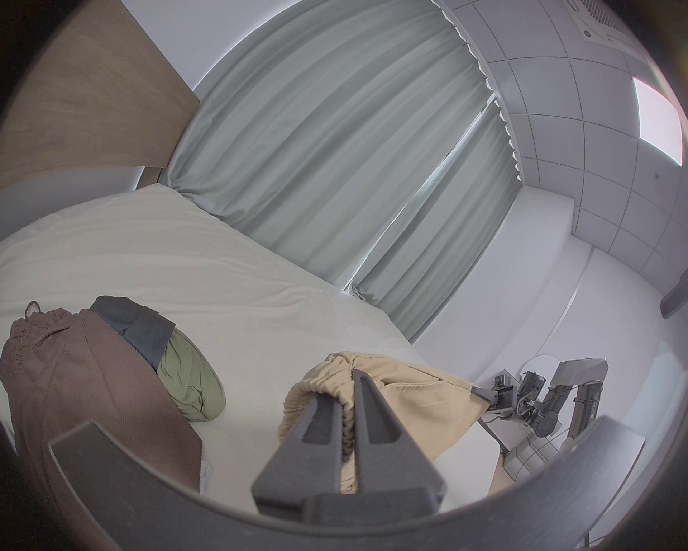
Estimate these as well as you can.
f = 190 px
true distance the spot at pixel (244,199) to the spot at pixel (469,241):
212.0 centimeters.
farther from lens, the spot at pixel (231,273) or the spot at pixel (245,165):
The spot at pixel (245,165).
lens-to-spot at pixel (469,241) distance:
178.8 centimeters.
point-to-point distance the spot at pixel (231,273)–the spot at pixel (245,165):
66.0 centimeters.
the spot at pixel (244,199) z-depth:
91.2 centimeters.
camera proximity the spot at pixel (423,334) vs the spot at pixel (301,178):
The spot at pixel (301,178).
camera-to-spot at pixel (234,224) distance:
96.7 centimeters.
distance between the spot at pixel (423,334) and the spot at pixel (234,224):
227.3 centimeters.
